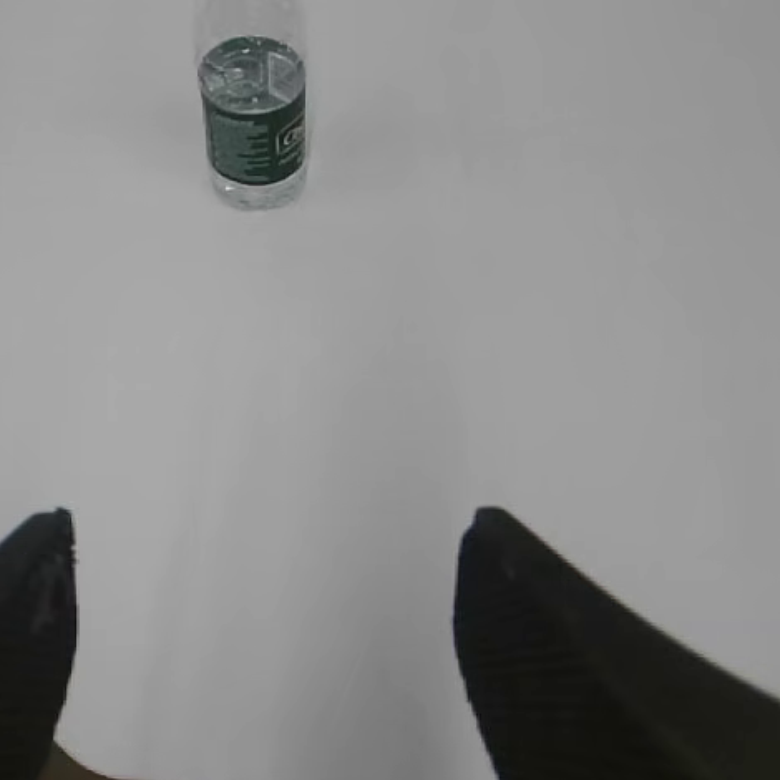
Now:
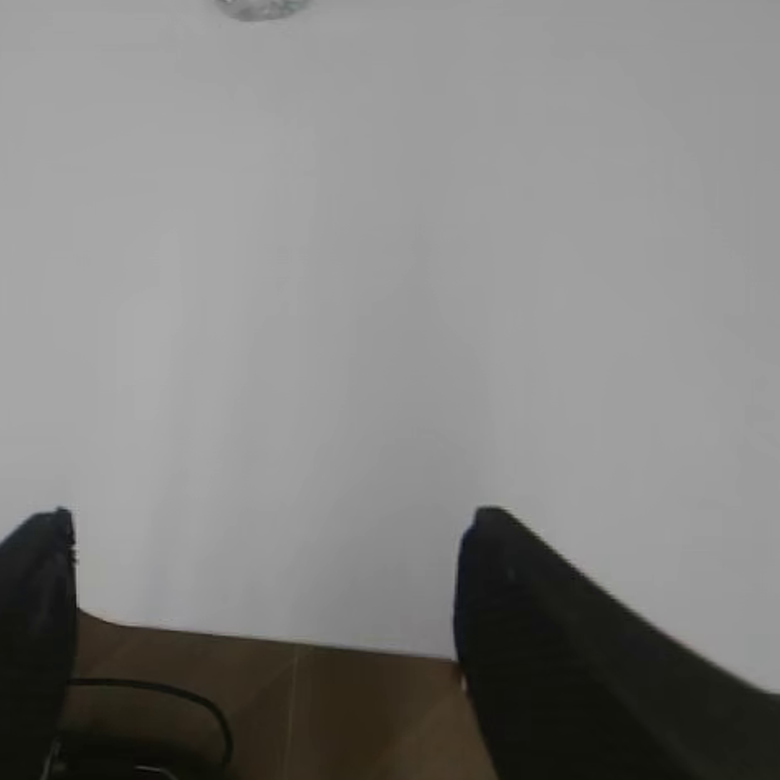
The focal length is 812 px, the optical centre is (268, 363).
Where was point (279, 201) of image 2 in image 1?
[268, 375]
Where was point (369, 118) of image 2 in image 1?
[348, 302]
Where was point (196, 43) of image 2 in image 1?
[198, 233]
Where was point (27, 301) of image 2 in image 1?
[39, 462]
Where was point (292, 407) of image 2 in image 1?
[277, 567]
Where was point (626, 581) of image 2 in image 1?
hidden
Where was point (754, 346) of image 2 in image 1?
[688, 519]
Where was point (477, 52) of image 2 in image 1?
[442, 247]
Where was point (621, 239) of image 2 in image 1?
[569, 418]
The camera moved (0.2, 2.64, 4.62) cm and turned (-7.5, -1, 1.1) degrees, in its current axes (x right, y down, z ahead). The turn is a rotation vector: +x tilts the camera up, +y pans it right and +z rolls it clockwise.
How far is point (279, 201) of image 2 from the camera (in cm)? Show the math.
Match in image 1: (268, 375)
Lens distortion: small
With the camera's turn undone = (268, 375) rotated by (7.5, 1, -1.1) degrees = (281, 268)
Disparity in y = 268 − 201 = 67 px
Pixels from centre = 268 − 363 = -95 px
Depth = (focal length × move down − pixels from centre × move ahead) / disparity = (812 × 2.64 − (-95) × 4.62) / 67 = (2143.68 − (-438.9)) / 67 = 2582.58 / 67 = 38.5 cm
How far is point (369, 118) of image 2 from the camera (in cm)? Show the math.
Match in image 1: (348, 302)
Lens distortion: small
With the camera's turn undone = (348, 302) rotated by (7.5, 1, -1.1) degrees = (362, 191)
Disparity in y = 191 − 118 = 73 px
Pixels from centre = 191 − 363 = -172 px
Depth = (focal length × move down − pixels from centre × move ahead) / disparity = (812 × 2.64 − (-172) × 4.62) / 73 = (2143.68 − (-794.64)) / 73 = 2938.32 / 73 = 40.3 cm
